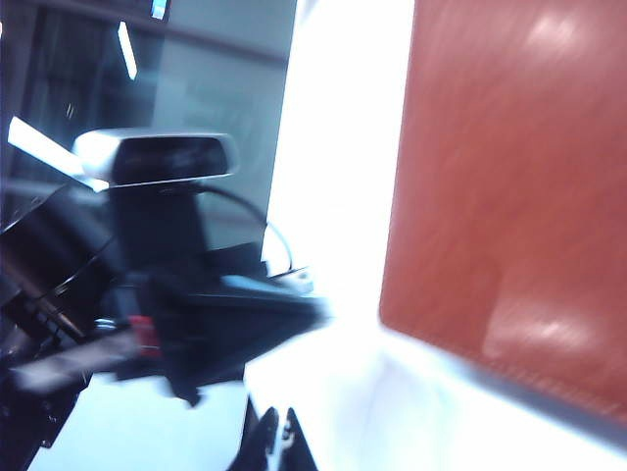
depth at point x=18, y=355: 27.7 centimetres
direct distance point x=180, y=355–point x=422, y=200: 13.3 centimetres
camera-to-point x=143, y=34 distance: 251.0 centimetres
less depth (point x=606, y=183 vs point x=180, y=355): point x=606, y=183
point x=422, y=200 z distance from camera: 18.3 centimetres
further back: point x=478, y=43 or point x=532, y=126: point x=478, y=43
